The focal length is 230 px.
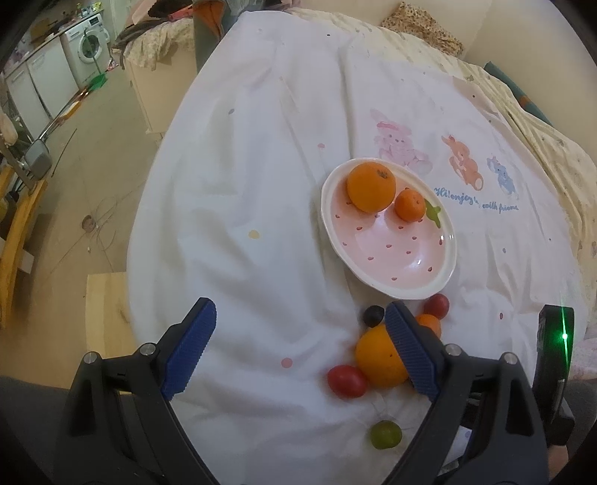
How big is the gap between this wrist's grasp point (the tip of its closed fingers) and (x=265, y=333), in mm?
84

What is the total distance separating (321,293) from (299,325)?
1.53 inches

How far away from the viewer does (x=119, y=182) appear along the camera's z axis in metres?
0.782

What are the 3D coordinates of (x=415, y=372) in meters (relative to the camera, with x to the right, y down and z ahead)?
(0.044, 0.051, 0.070)

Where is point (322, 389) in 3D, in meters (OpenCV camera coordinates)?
(0.021, 0.137, 0.177)

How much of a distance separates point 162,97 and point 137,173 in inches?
14.81

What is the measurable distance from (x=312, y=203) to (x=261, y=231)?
0.072m

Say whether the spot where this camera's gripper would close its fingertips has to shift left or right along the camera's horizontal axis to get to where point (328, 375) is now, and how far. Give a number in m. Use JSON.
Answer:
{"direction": "right", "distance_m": 0.026}

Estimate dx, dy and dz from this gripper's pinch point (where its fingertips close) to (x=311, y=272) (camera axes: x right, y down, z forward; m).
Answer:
(0.012, -0.002, 0.095)

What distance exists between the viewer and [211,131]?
0.864 ft

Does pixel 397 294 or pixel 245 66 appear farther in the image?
pixel 245 66

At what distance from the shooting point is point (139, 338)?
0.176m

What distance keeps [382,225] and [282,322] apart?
0.572 feet

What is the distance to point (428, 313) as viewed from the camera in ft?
0.753

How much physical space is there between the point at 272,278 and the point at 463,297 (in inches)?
10.07

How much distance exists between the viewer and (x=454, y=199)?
1.058 feet

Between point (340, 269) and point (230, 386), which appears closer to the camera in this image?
point (230, 386)

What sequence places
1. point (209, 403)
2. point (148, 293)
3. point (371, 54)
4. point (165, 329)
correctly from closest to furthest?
point (209, 403) → point (165, 329) → point (148, 293) → point (371, 54)

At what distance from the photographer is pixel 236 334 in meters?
0.183

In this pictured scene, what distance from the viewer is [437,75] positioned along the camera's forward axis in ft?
1.882

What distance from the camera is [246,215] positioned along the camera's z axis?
0.224 metres

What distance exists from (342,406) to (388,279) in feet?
0.475

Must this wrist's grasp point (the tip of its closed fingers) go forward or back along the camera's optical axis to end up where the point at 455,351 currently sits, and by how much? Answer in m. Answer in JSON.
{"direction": "back", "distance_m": 0.067}

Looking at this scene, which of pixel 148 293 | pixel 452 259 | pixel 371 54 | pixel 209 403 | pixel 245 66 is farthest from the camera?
pixel 371 54

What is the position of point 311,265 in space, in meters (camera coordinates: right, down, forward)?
(0.011, 0.026, 0.228)

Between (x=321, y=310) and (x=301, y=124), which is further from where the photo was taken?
(x=301, y=124)

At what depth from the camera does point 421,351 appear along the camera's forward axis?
69mm
